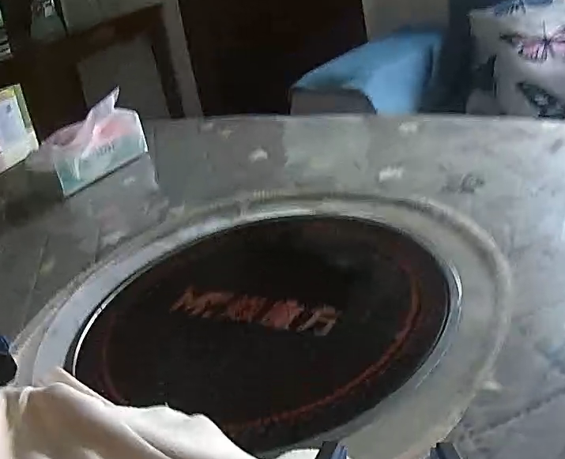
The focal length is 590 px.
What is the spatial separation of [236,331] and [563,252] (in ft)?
0.671

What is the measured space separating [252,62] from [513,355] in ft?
8.959

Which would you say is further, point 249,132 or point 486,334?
point 249,132

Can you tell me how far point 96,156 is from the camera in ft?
2.077

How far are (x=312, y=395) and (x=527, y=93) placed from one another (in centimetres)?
136.4

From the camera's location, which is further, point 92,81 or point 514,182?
point 92,81

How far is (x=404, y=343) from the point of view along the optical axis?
0.293m

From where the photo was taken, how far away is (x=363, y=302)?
0.334 meters

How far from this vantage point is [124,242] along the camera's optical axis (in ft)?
1.562

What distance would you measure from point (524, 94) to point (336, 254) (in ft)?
4.080

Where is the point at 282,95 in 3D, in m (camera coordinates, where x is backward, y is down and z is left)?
(-2.784, -0.641, 0.013)

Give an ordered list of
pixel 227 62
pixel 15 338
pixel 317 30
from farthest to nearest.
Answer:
1. pixel 227 62
2. pixel 317 30
3. pixel 15 338

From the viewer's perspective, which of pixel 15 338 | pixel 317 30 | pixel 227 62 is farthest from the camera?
pixel 227 62

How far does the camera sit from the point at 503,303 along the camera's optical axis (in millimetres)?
301

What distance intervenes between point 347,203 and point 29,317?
10.11 inches

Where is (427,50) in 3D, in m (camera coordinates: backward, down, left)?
(-1.705, -0.558, -0.422)

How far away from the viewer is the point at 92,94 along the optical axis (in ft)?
10.560

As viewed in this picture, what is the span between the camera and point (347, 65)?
153.5 centimetres

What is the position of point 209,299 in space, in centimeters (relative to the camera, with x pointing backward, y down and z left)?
(-37.7, 4.4, 4.8)

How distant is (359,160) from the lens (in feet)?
1.723

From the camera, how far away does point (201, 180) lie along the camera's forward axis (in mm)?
567

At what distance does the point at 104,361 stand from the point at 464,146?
359 millimetres

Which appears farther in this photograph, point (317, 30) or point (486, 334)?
point (317, 30)
